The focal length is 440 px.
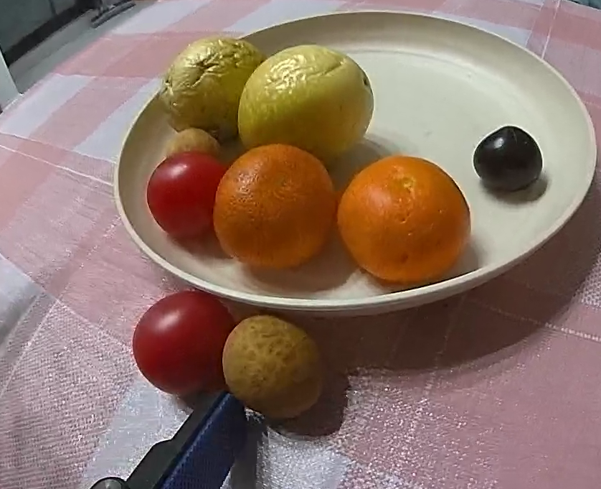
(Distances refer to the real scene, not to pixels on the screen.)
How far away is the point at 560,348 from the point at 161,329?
120mm

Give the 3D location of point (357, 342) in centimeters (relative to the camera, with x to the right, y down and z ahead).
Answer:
(1.7, 3.0, 13.2)

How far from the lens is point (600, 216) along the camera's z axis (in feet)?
0.477

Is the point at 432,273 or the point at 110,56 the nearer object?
the point at 432,273

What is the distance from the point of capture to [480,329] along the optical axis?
0.414 ft

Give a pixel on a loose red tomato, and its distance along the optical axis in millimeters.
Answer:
(182, 342), 117 millimeters

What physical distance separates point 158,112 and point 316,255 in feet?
0.370

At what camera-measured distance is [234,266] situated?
0.153m

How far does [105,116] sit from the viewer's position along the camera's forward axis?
0.855 feet

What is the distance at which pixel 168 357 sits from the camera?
0.117m

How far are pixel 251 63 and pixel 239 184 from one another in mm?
77

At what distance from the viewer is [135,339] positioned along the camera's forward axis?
123 mm

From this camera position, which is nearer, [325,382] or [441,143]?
[325,382]

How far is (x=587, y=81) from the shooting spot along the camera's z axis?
0.211m

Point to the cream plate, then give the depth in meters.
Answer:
[551,93], 0.167 meters

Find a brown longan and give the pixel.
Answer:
[274, 365]

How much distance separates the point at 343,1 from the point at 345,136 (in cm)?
23.7

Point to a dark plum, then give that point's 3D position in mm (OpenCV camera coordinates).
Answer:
(507,157), at (73, -32, 144)

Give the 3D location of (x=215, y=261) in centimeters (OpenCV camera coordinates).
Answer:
(-3.0, 0.6, 15.5)

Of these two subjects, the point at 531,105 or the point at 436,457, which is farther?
the point at 531,105

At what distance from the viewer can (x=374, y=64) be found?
0.738 feet
